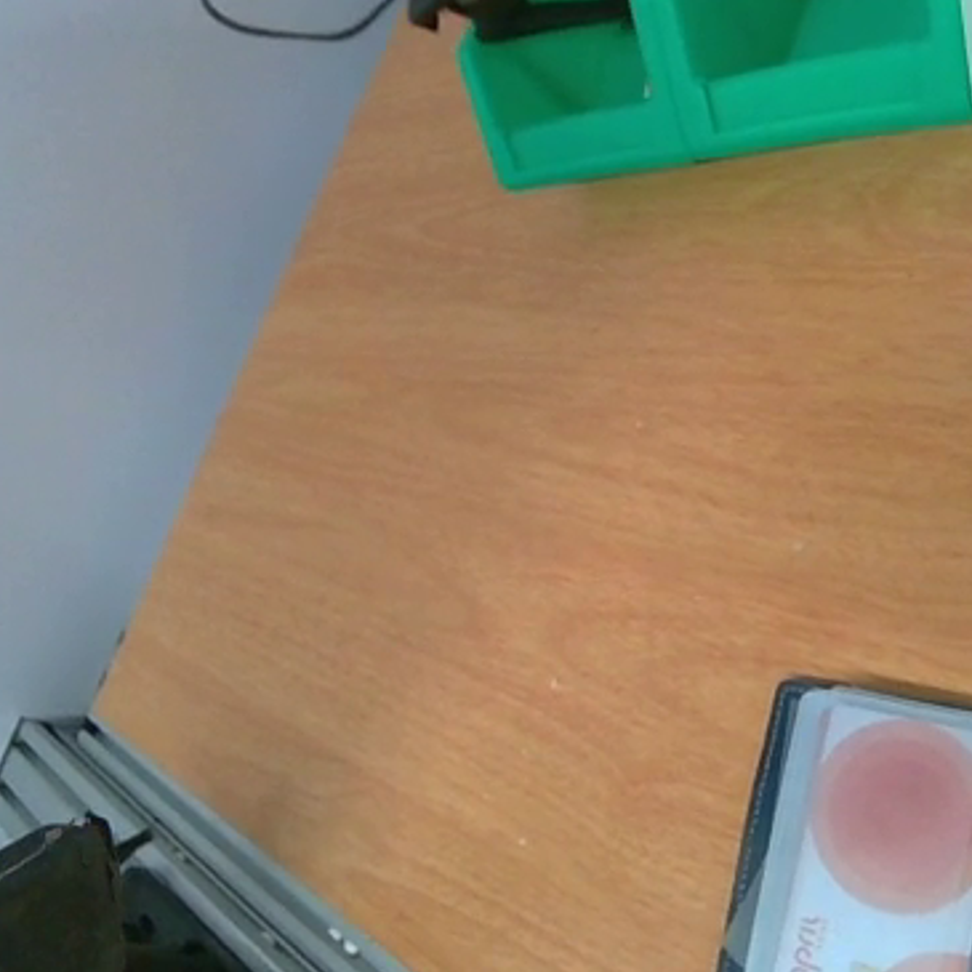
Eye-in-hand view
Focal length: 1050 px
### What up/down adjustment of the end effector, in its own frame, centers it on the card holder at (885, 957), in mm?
Down 163 millimeters.

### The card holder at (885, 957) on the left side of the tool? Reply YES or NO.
NO

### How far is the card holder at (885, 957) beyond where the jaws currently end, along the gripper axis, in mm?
Approx. 134 millimeters.

